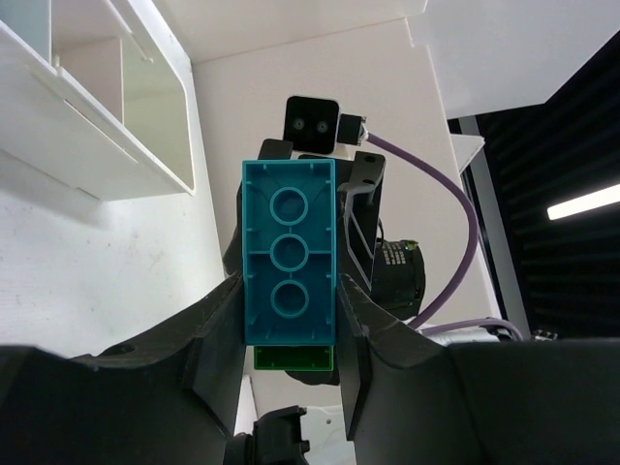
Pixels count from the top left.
Prompt: Let me know the depth of the spot at pixel (307,425).
Response: Approx. 47 centimetres

Prompt: If I'm looking through this camera, how far away is the spot at pixel (103,183)?
Response: Approx. 34 centimetres

Prompt: Is the spot at pixel (564,209) more distant from the camera than 200 centimetres?
Response: Yes

Prompt: Looking at this photo, what's the depth of the spot at pixel (75,245)?
Response: Approx. 33 centimetres

